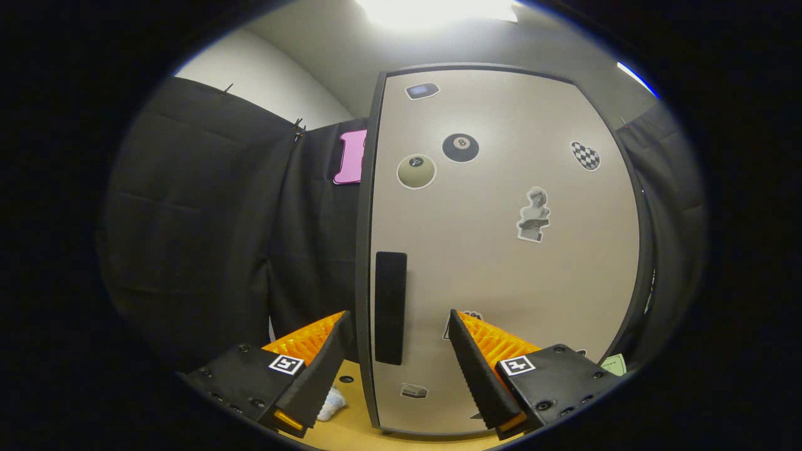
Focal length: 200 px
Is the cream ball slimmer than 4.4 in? Yes
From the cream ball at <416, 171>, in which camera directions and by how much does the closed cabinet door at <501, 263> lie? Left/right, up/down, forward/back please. 3.4 in right, 4.5 in down, 1.5 in back
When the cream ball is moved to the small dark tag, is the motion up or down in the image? Up
